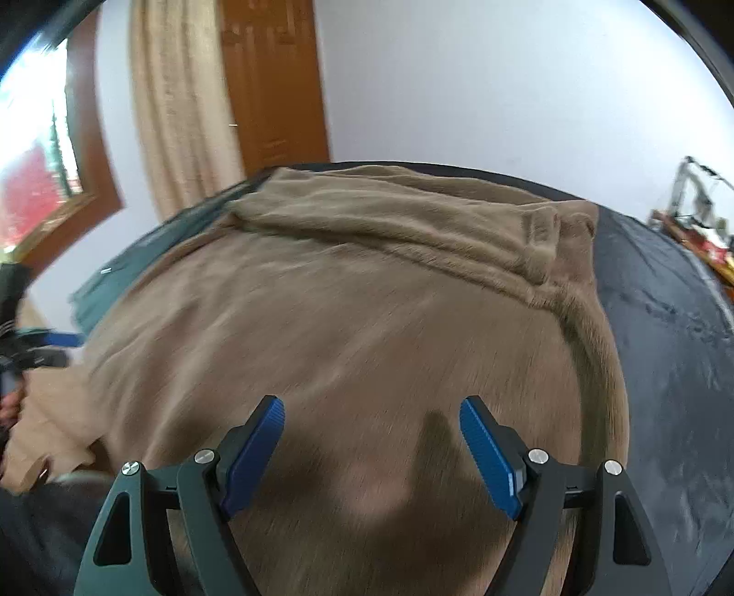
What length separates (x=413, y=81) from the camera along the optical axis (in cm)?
114.4

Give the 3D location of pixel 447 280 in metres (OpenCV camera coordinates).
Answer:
(0.063, -0.031, 0.221)

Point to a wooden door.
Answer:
(275, 83)

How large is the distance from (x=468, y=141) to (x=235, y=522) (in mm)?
1690

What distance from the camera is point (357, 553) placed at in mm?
89

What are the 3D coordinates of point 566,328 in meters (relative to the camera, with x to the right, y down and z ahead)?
(0.142, 0.008, 0.168)

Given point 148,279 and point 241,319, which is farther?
point 148,279

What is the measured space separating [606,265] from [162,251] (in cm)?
65.8

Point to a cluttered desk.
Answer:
(697,229)

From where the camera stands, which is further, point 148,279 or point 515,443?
point 148,279

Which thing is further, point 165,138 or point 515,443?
point 165,138

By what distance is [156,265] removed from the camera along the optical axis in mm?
288

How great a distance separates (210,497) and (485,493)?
0.365 ft

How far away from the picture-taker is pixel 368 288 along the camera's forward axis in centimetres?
22.0

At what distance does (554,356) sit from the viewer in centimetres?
15.3

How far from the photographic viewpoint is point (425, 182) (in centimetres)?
37.9

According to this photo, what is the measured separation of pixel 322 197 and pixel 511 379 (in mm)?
305

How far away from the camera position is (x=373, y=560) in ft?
0.281

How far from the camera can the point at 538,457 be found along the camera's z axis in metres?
0.068
